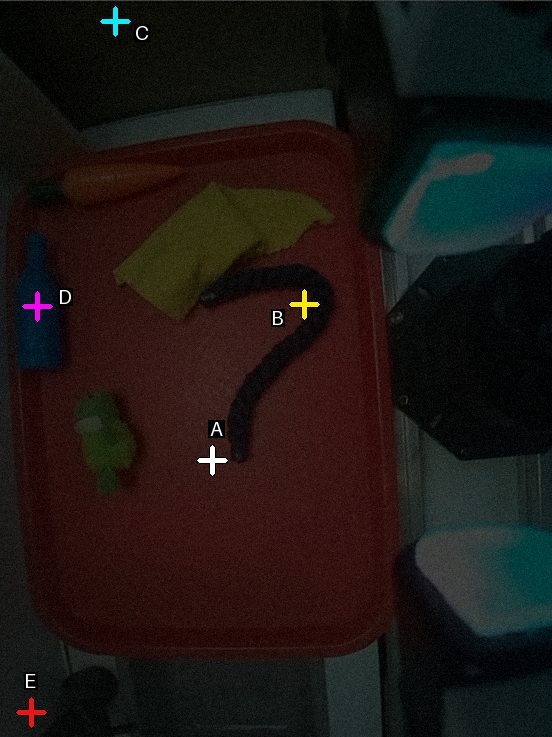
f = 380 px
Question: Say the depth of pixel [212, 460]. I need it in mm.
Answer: 288

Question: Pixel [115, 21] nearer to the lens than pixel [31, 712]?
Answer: Yes

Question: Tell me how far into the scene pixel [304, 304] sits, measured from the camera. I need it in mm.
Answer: 281

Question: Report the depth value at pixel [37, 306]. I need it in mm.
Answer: 281

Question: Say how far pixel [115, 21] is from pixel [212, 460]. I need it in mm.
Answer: 312

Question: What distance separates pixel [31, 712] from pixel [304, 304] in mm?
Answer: 393

